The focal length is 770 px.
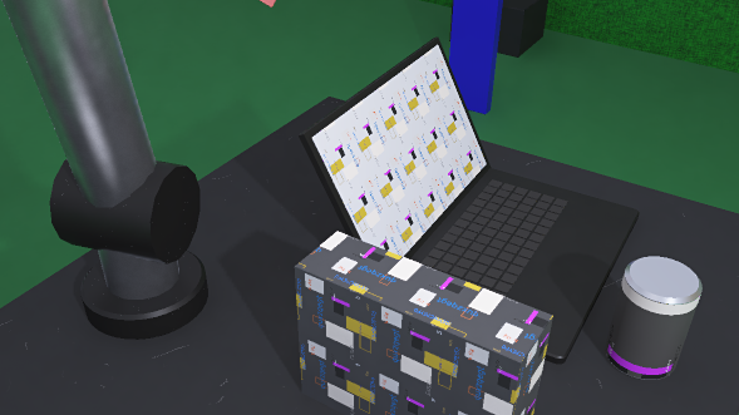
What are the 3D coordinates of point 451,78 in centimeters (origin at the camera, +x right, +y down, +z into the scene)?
(11.3, -17.7, 106.1)

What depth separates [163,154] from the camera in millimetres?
2788

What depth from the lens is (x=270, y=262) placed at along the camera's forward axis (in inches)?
36.76

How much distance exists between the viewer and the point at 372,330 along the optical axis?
0.650 metres

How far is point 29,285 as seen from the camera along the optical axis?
2.165 m

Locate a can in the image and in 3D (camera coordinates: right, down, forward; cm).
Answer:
(651, 317), at (27.2, 10.6, 72.7)

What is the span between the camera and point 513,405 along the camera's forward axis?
0.598m

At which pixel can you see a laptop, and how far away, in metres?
(458, 204), 1.024 metres

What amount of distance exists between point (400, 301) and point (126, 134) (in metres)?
0.297

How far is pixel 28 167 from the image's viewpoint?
8.867 ft

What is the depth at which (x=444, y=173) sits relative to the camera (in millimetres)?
1011

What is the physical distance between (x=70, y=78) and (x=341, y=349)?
0.326 m

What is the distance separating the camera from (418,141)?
0.975 meters

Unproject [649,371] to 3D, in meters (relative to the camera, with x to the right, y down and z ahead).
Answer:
(0.284, 0.167, 0.762)
